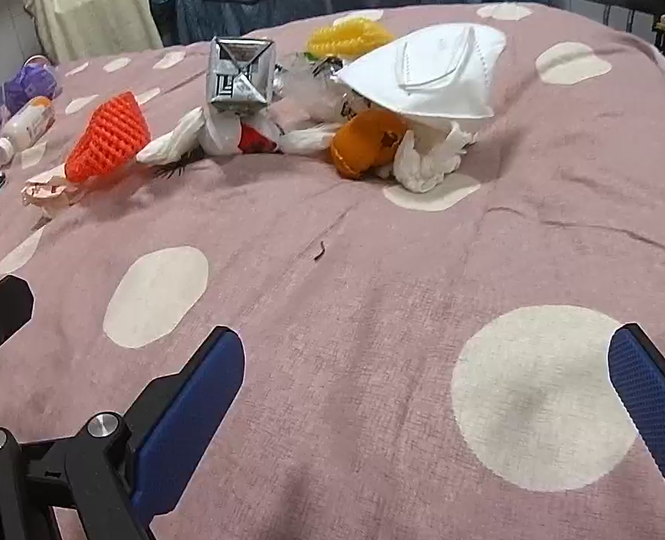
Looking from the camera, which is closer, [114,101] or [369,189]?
[369,189]

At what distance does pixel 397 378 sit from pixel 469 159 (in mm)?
222

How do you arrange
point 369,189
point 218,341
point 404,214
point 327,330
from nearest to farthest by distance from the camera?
point 218,341
point 327,330
point 404,214
point 369,189

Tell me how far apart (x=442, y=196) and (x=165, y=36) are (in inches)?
86.02

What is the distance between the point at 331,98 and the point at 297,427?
27.3 cm

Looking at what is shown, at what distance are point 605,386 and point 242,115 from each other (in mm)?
283

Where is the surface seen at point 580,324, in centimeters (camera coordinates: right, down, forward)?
(8.7, 2.2, 14.4)

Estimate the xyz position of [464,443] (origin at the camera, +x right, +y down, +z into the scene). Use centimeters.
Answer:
(3.9, 5.6, 13.2)

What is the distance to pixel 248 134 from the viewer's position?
318 millimetres

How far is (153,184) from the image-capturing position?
0.322 metres

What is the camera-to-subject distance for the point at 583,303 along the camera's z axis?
5.99 inches

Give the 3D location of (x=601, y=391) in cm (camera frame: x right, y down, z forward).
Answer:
(8.7, 4.4, 12.9)

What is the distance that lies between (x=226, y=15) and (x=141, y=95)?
3.474 feet

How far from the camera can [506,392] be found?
0.138m

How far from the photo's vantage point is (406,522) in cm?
12.0

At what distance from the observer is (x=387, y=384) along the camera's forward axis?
0.153 metres

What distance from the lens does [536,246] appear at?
7.44 inches

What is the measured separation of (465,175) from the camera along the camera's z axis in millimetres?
309

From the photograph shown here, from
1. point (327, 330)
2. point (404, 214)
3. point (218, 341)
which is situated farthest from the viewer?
point (404, 214)

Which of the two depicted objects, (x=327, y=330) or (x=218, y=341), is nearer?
(x=218, y=341)

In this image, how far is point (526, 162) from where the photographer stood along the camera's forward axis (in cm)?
27.7

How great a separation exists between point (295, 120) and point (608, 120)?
253mm

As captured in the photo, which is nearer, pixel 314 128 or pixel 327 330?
pixel 327 330
